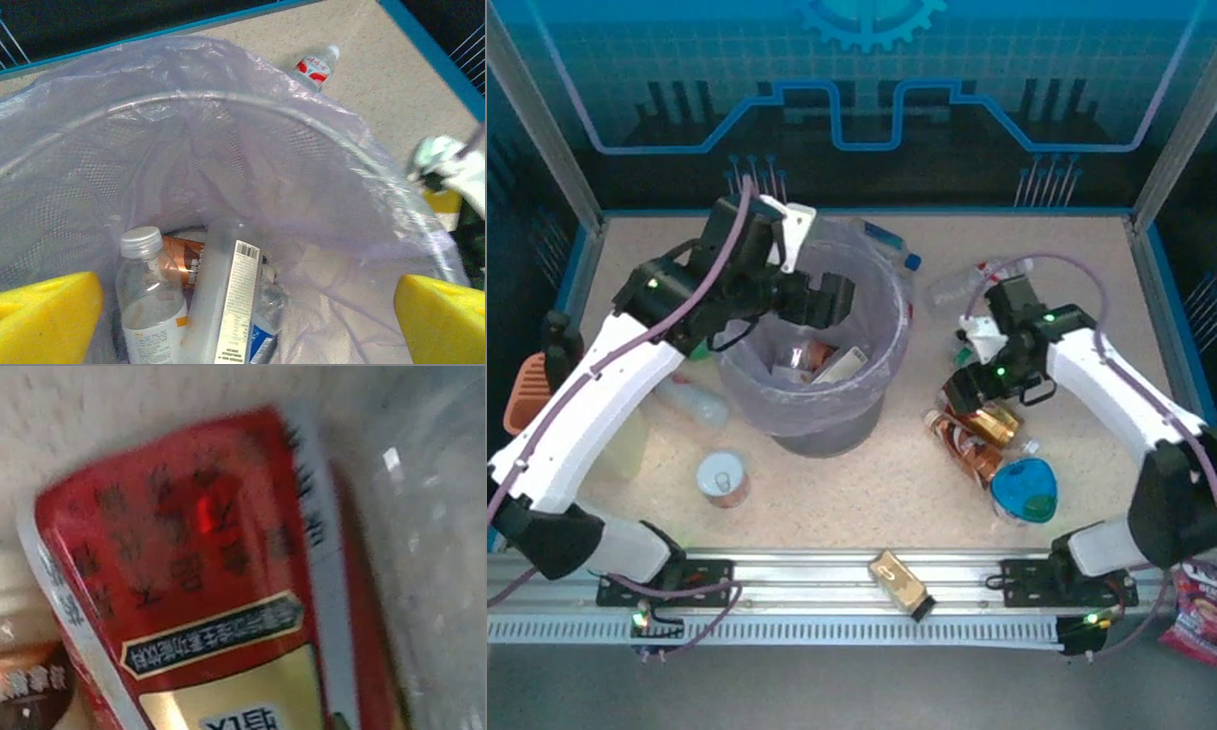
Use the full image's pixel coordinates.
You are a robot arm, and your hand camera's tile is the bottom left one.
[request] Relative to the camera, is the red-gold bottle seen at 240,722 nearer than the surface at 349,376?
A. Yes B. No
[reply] A
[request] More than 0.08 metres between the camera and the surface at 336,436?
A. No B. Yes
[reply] B
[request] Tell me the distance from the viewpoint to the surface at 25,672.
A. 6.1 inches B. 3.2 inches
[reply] A
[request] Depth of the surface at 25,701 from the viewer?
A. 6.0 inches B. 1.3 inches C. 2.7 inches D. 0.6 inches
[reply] A
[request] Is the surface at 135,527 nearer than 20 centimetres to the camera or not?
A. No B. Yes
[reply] B
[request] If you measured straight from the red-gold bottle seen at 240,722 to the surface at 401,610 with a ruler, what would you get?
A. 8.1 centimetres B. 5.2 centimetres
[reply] A
